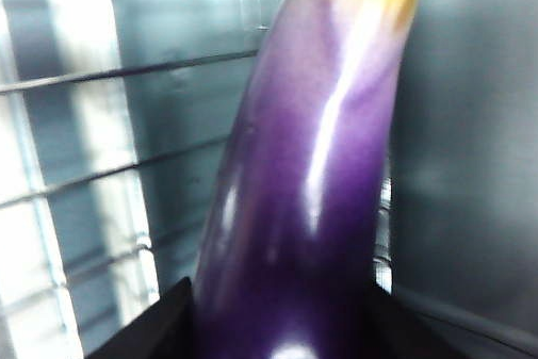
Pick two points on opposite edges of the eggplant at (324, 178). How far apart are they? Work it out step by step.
Physical span ≈ 3.2 cm
Opposite edges: (222, 165), (381, 186)
Span in the image = √((381 - 222)² + (186 - 165)²) = 160 px
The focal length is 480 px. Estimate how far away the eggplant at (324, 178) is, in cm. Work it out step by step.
Depth = focal length · physical span / span in the image = 480 · 3.2 / 160 = 9.6 cm
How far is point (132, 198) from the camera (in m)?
0.202
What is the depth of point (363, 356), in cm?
9.7
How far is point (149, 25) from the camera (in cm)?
19.1
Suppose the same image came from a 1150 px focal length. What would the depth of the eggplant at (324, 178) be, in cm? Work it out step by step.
Depth = focal length · physical span / span in the image = 1150 · 3.2 / 160 = 23.0 cm
